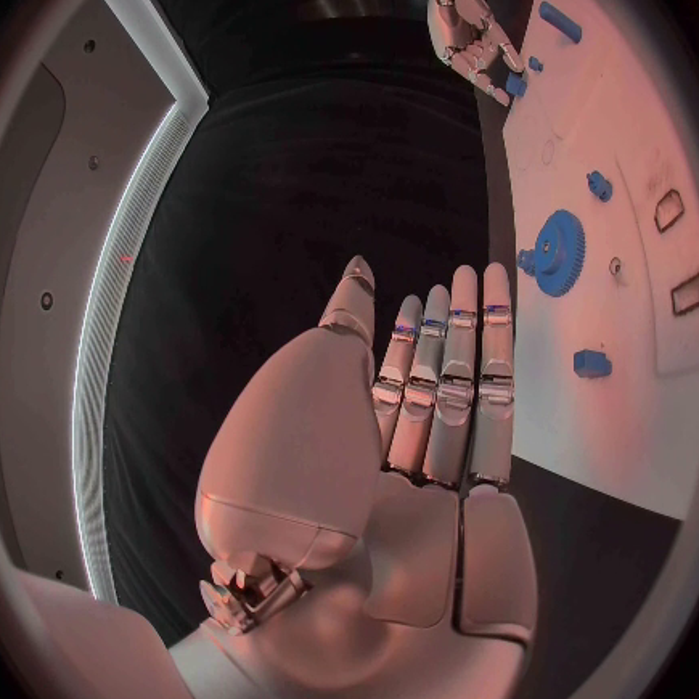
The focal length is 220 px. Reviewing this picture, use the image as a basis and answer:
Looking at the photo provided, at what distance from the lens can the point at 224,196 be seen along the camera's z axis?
0.686 m

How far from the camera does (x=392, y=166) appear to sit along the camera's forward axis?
1.996 feet

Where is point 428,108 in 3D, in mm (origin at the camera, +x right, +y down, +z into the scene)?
(319, -759, 621)

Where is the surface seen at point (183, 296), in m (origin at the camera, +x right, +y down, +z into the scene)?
(-0.603, -0.152, 0.647)

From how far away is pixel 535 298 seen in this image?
177mm

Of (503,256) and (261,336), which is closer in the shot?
(503,256)

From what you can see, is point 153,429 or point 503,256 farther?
point 153,429

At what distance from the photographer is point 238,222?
654 millimetres

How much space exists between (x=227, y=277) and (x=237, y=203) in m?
0.248

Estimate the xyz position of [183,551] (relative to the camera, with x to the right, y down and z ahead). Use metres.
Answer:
(-0.589, 0.593, 0.515)

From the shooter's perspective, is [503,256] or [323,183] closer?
[503,256]

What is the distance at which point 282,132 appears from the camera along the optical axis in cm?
69.7

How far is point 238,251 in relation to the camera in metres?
0.636

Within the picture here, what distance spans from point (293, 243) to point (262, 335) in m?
0.238

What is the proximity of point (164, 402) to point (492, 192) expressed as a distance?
1002 millimetres

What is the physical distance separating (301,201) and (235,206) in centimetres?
26.9

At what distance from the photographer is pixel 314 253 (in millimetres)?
602

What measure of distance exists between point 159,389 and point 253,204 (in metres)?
0.639

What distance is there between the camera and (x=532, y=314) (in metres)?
0.180

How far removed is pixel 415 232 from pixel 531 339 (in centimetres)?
47.3

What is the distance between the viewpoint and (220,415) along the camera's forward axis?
574 mm
